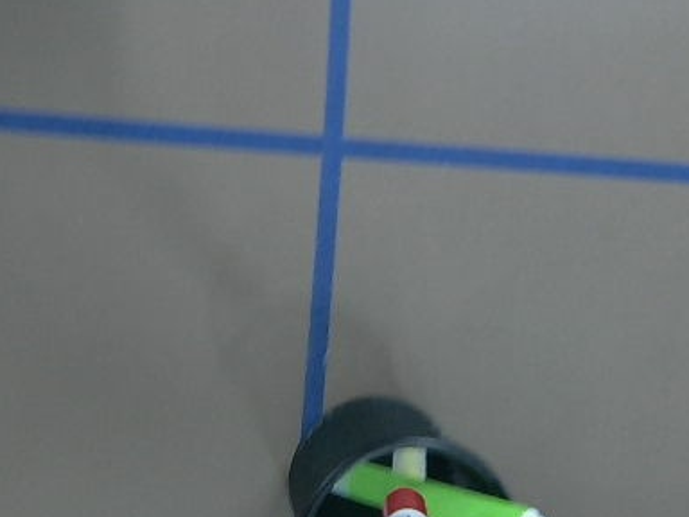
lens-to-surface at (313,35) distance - 16.9 inches
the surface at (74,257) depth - 16.2 inches
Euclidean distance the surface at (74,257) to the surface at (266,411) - 4.8 inches
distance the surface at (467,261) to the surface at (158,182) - 6.5 inches
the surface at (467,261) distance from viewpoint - 17.1 inches
